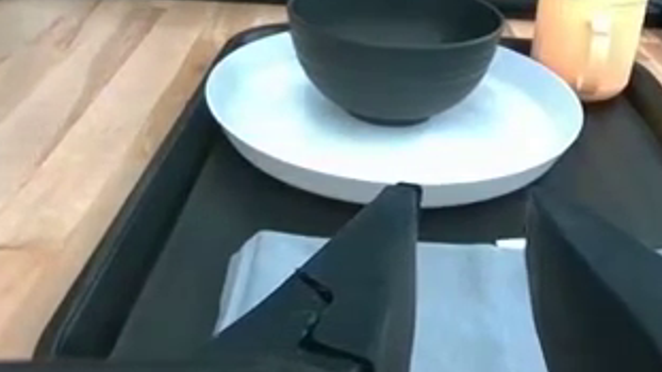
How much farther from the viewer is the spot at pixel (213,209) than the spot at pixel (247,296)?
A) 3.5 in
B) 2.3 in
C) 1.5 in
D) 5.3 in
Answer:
A
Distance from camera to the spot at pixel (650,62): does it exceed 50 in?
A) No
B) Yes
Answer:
A
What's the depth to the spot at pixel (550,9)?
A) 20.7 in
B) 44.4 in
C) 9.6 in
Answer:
A
